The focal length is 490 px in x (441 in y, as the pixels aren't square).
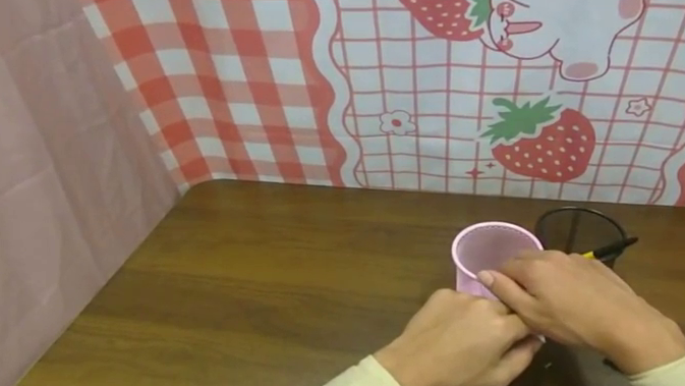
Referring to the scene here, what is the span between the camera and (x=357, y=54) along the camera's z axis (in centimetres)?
56.2

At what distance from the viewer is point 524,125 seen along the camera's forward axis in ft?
1.94

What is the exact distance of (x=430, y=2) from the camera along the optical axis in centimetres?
49.9

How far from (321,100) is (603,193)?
407mm

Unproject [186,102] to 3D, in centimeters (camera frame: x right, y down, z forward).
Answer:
(-21.0, -13.8, 69.8)

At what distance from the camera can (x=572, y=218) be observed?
52.7 centimetres

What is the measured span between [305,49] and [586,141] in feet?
1.20

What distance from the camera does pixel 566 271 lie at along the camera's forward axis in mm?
392

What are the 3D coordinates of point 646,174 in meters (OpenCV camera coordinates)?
(0.396, -0.026, 0.600)

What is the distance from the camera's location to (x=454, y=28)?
52.0cm

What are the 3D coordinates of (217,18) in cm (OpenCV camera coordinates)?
(-14.2, -22.1, 57.3)

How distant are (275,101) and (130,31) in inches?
7.24

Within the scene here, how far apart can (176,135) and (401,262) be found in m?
0.37

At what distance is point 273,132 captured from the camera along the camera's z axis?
69.6cm

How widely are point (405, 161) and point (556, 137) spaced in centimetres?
20.6

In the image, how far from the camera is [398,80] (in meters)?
0.58

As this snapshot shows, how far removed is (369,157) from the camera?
69.4 cm
